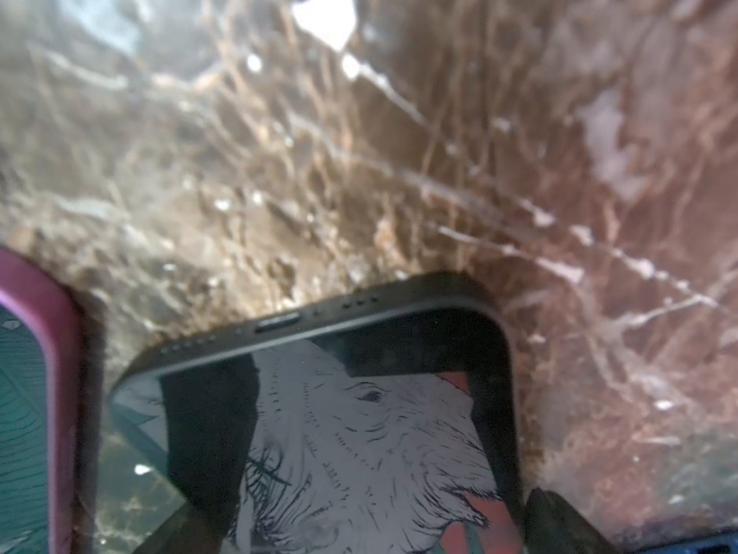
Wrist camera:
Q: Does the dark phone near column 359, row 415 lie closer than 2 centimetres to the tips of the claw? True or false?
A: False.
